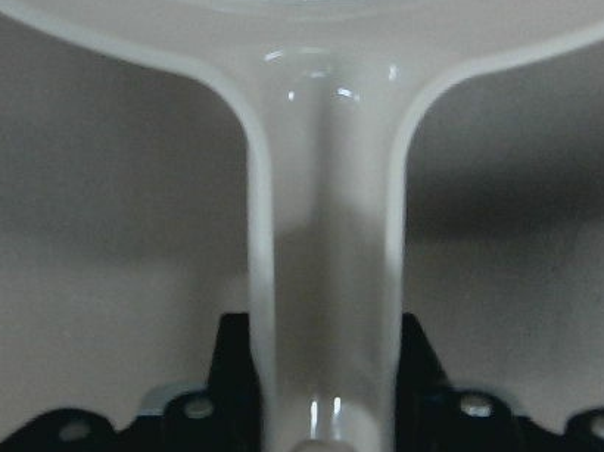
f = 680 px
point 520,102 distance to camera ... 21.2 cm.
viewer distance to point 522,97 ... 21.2 cm.
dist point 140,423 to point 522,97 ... 15.8 cm.
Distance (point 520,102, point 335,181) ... 9.4 cm.
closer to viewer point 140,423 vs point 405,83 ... Point 140,423.
